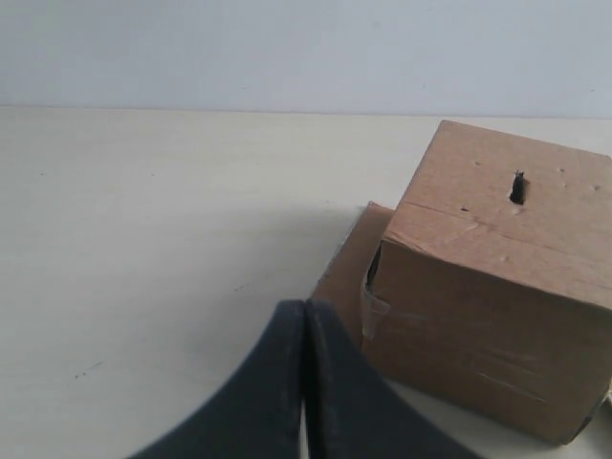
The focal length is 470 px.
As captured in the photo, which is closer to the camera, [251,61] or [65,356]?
[65,356]

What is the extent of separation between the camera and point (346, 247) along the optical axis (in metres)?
0.425

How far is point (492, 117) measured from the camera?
702 millimetres

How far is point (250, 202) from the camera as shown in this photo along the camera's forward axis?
480 mm

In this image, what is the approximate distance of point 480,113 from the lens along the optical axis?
0.699 meters

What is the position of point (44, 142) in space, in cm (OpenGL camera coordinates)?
(-30.8, 7.8, -56.5)

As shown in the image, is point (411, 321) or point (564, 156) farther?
point (564, 156)

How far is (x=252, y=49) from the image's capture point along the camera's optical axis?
0.607 metres

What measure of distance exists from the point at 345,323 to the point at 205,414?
29.0cm

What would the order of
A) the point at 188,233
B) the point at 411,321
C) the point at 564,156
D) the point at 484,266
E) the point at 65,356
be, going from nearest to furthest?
the point at 484,266
the point at 411,321
the point at 65,356
the point at 564,156
the point at 188,233

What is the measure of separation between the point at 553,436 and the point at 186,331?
0.797 feet

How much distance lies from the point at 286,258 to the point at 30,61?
43.8 centimetres

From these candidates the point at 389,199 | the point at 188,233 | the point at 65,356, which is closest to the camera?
the point at 65,356

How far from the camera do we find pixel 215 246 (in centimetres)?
42.1

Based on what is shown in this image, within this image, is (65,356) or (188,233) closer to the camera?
(65,356)

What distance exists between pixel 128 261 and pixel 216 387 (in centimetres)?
15.0

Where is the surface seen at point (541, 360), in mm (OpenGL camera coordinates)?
(125, -80, -251)

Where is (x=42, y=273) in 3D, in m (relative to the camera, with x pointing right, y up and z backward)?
(-0.211, -0.053, -0.383)

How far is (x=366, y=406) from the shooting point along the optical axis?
72 millimetres

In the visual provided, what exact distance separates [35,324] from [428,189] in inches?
11.45

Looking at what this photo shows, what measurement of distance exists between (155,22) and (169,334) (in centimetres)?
40.3

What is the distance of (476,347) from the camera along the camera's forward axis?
0.263 meters

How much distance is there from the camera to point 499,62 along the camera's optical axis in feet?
2.136
